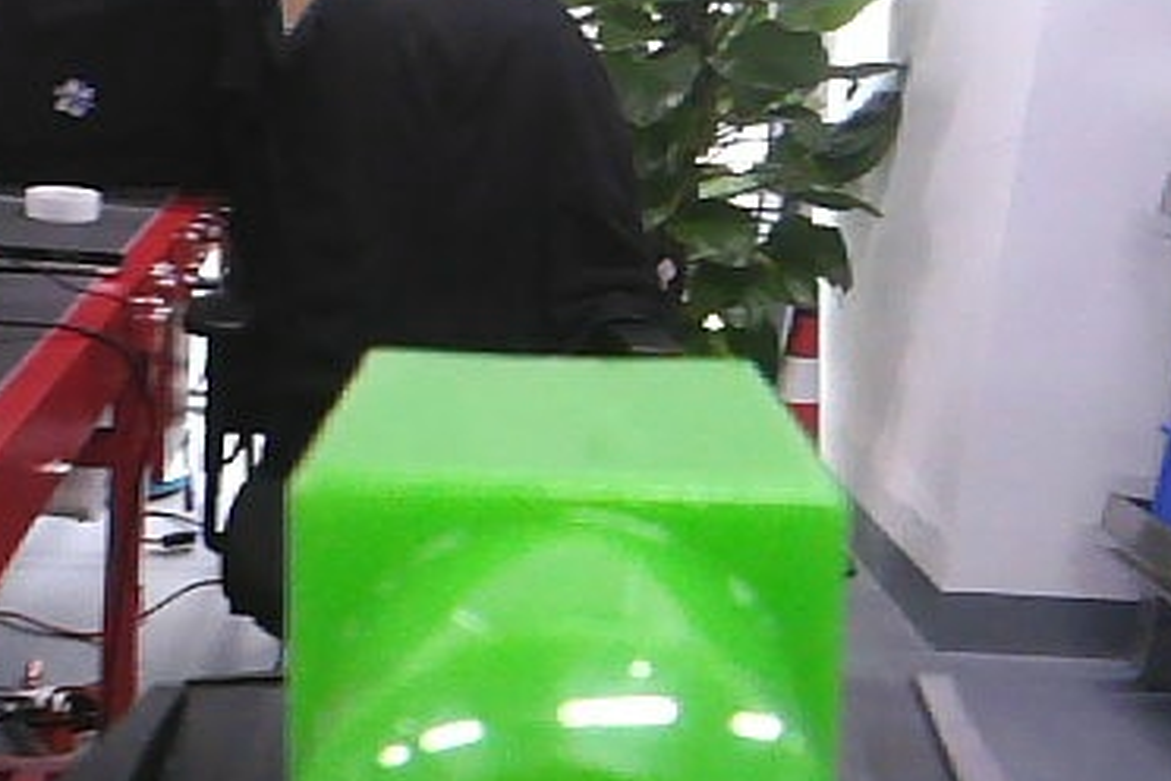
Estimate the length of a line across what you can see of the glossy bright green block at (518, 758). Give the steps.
Physical size ≈ 2.9 cm
Endpoints: (294, 758), (835, 758)
Apparent size = 835 − 294 = 541 px
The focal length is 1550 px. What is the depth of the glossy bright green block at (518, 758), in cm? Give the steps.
Distance from the camera = focal length × physical size ÷ apparent size = 1550 × 2.9 ÷ 541 = 8.3 cm
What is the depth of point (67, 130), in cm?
210.0
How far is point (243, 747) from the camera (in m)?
0.103
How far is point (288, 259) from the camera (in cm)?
217.2
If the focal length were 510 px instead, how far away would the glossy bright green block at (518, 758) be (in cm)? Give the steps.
Distance from the camera = focal length × physical size ÷ apparent size = 510 × 2.9 ÷ 541 = 2.7 cm
